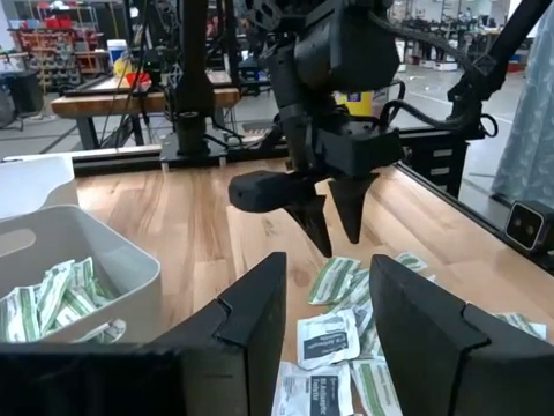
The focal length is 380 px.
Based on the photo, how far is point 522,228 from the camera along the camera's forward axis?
0.39 m

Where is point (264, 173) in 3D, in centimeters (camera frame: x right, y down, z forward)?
(-1.0, -3.0, 33.6)

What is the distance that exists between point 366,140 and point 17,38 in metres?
5.29

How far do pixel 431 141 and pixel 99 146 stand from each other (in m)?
1.50

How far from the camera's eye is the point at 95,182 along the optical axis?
684 mm

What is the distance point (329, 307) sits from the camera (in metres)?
0.34

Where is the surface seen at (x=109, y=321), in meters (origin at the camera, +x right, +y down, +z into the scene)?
(-0.107, 0.073, 0.243)

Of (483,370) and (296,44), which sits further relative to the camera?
(296,44)

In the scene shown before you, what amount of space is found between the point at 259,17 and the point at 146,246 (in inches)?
11.39

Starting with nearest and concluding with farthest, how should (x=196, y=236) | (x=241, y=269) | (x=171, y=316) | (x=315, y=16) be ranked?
(x=315, y=16)
(x=171, y=316)
(x=241, y=269)
(x=196, y=236)

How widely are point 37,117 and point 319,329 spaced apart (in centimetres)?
543.1

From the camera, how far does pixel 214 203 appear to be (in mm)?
567

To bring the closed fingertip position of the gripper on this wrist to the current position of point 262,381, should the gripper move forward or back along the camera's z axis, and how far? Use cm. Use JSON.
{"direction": "back", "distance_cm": 4.1}

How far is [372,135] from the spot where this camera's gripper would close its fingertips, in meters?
0.22

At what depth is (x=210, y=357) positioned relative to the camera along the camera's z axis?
0.126 ft

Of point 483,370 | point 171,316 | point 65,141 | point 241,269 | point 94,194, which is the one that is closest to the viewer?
point 483,370

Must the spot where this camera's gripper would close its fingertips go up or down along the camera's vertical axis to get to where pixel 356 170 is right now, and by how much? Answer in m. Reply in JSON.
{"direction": "up", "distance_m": 0.051}

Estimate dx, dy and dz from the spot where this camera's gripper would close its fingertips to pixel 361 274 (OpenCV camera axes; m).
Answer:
(0.071, 0.048, 0.271)

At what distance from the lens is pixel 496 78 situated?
73.0cm

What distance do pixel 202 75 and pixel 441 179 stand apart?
54.7 cm

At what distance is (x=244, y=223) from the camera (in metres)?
0.51

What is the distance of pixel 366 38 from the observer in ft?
0.90

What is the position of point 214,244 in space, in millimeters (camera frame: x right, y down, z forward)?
(-75, 44, 459)

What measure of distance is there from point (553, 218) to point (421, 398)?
391 millimetres

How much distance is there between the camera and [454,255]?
40.1 cm

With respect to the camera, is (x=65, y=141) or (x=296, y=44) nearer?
(x=296, y=44)

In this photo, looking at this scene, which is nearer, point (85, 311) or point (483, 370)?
point (483, 370)
